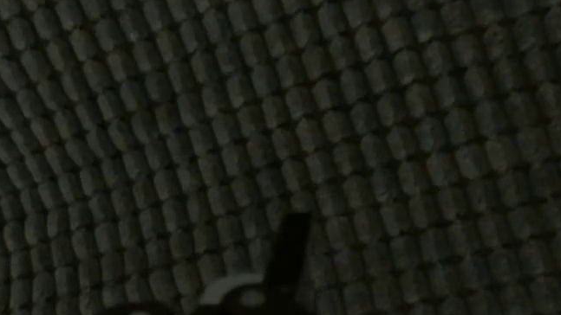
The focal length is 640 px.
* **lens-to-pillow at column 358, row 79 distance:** 218 millimetres.
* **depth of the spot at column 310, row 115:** 225 millimetres.
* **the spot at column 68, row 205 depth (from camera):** 258 millimetres.
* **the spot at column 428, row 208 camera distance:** 208 millimetres.
